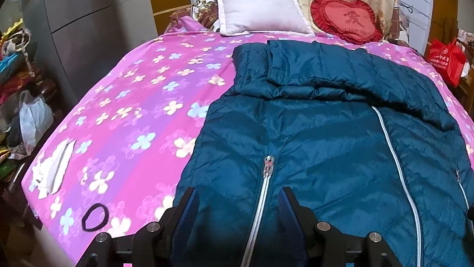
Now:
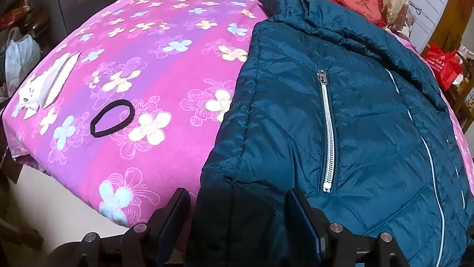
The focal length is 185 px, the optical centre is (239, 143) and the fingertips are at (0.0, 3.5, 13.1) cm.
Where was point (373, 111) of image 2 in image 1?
[327, 200]
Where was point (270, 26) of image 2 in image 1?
[223, 105]
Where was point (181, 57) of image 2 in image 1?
[144, 157]
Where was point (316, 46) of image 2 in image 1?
[275, 116]
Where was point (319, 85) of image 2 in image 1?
[261, 180]
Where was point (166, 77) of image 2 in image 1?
[130, 181]
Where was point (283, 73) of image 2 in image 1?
[216, 178]
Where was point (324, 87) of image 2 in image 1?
[267, 181]
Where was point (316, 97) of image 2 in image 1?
[251, 201]
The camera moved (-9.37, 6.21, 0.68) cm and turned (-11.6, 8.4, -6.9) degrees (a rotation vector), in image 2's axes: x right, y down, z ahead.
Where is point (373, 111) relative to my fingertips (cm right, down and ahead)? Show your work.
Same point in image 1: (327, 200)
Lens distortion: too large to triangulate
Estimated depth ≈ 16.0 cm
Right of the camera ≈ 14.7 cm
Down from the camera ≈ -3.5 cm
From the fingertips = (right, down, depth) - fingertips = (14.7, -3.5, 16.0) - (0.0, 3.5, 13.1) = (14.7, -7.0, 2.9) cm
Between the fingers? no
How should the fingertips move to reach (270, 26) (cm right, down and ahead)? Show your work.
Same point in image 1: (223, 105)
Lens distortion: too large to triangulate
Estimated depth ≈ 22.6 cm
Right of the camera ≈ 4.5 cm
Down from the camera ≈ -16.9 cm
From the fingertips = (right, down, depth) - fingertips = (4.5, -16.9, 22.6) - (0.0, 3.5, 13.1) = (4.5, -20.4, 9.5) cm
Between the fingers? no
